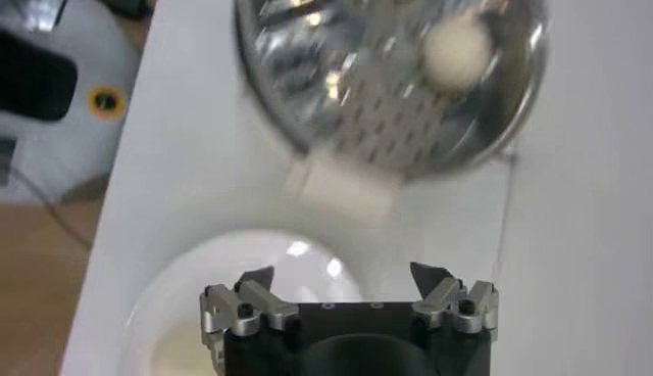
Q: I want to know how far the steamer at (277, 61) is from point (189, 160). [m] A rough figure will do.
A: 0.19
